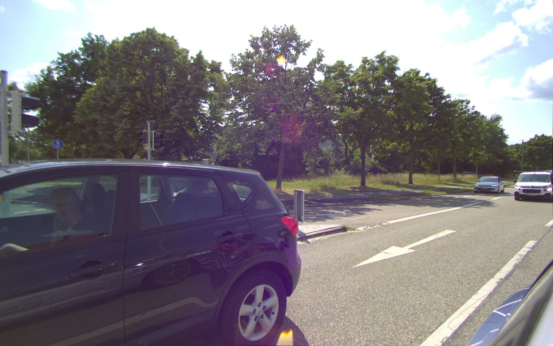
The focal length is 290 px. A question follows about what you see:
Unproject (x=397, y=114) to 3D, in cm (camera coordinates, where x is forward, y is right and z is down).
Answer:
(2815, 1225, -521)

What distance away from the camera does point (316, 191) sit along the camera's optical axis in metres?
20.1

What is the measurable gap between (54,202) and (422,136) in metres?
36.7

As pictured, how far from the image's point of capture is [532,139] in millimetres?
78061

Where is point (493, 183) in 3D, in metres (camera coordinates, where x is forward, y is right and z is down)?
(24.46, 18.90, 1.16)

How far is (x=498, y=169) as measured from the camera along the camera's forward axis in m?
74.5

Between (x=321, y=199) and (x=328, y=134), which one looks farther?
(x=328, y=134)

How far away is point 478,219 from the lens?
31.5ft

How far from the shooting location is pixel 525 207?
13.4m

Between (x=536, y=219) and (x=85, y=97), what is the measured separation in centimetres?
2535

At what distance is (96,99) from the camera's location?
65.0 feet

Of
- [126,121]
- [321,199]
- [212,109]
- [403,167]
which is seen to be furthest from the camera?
[403,167]

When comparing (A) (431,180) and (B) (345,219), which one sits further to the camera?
(A) (431,180)

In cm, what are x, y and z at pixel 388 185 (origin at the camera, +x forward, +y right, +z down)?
(2760, 1115, 151)

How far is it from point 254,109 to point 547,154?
3652 inches

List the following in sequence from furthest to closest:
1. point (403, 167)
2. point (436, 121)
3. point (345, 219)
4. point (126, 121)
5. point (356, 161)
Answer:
point (403, 167), point (356, 161), point (436, 121), point (126, 121), point (345, 219)

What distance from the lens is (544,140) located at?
247 ft

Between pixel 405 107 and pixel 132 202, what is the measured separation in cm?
2638

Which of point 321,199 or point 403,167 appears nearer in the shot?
point 321,199

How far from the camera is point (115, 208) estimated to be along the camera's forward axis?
3048 millimetres

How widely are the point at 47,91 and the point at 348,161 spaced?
146 feet

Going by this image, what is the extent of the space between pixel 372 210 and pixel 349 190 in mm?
11361

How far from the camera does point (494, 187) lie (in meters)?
24.3
